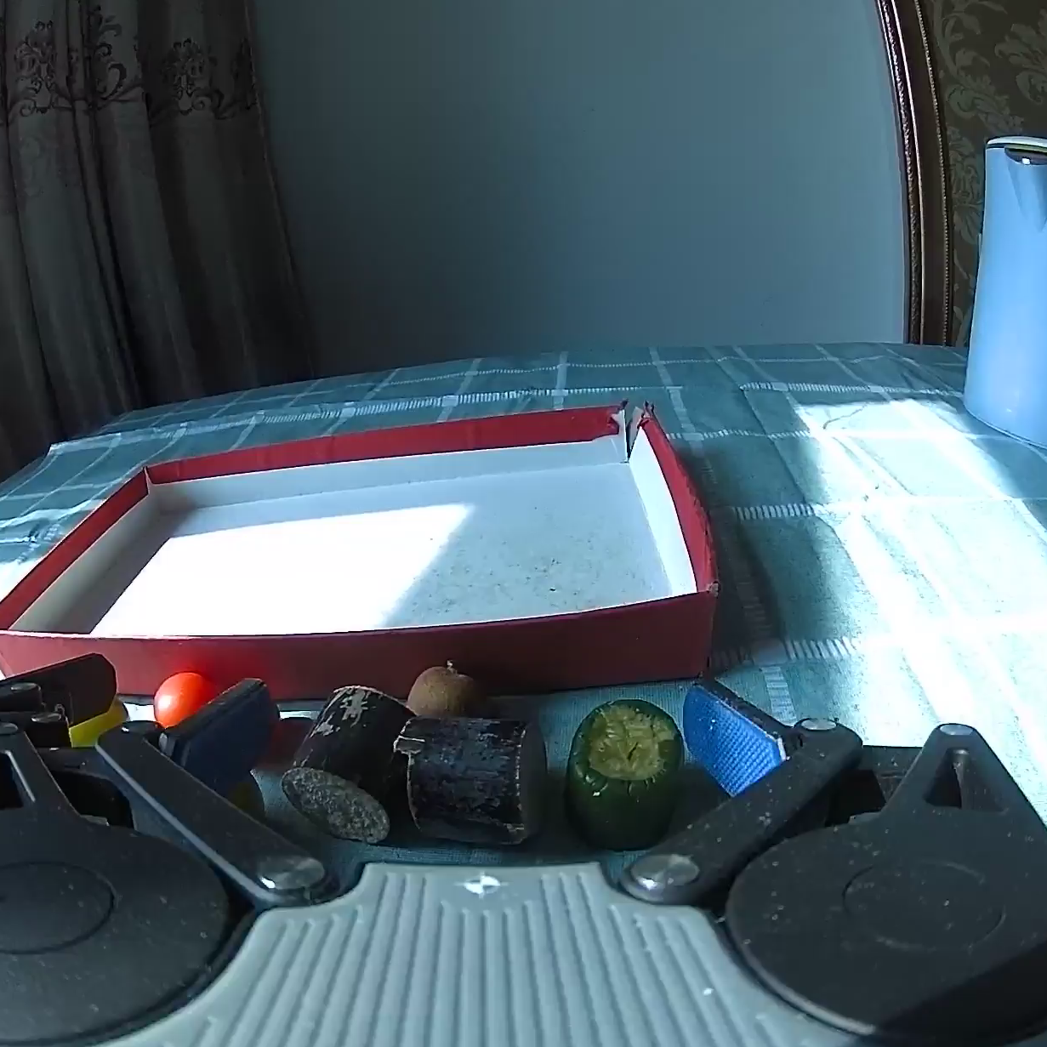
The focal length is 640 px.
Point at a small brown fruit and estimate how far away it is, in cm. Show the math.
Location: (441, 693)
Opposite edges: (411, 689), (482, 689)
Span in pixels = 482 - 411 = 71 px
Physical span ≈ 2.2 cm
Depth = focal length · physical span / span in pixels = 640 · 2.2 / 71 = 19.8 cm
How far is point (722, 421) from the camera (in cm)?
41.2
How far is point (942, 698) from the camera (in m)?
0.169
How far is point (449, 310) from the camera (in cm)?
121.9
